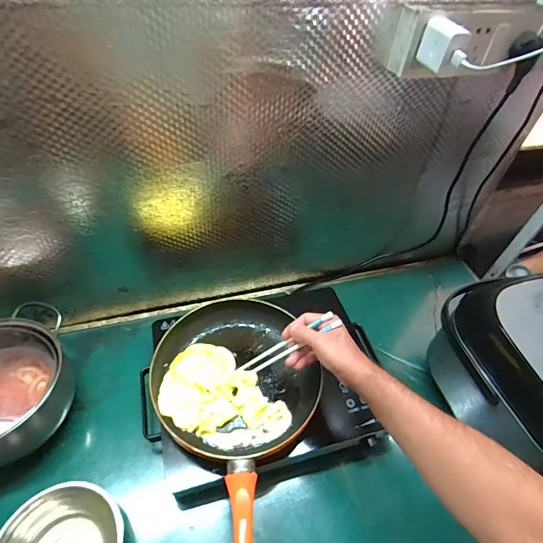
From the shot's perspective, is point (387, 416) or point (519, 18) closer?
point (387, 416)

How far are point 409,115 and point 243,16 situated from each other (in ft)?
1.172

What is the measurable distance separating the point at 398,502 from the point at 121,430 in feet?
1.634

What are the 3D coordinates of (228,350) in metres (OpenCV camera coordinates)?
(-0.080, 0.146, 0.676)

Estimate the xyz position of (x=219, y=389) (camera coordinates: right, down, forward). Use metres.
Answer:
(-0.087, 0.198, 0.611)

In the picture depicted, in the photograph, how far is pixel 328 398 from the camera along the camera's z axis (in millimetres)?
669

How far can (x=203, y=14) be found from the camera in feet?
1.498

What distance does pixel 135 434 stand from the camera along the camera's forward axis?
2.130 ft

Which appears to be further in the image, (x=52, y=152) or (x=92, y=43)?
(x=52, y=152)

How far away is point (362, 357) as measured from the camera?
496 mm

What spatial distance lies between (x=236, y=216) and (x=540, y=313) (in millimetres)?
544

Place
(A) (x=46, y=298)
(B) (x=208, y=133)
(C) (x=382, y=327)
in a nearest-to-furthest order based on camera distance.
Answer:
(B) (x=208, y=133) → (A) (x=46, y=298) → (C) (x=382, y=327)

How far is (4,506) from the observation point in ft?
1.836

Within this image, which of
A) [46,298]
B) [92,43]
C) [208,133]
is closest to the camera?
[92,43]

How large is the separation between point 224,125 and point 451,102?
0.435 metres

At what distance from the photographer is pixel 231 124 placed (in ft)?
1.876

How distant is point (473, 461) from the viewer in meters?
0.376

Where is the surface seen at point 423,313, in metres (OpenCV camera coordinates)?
(0.389, 0.107, 0.930)

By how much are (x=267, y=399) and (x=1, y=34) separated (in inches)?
23.90

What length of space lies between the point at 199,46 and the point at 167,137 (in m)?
0.136

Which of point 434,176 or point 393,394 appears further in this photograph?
point 434,176

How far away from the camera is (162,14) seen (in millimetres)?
441

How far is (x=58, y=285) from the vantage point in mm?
744
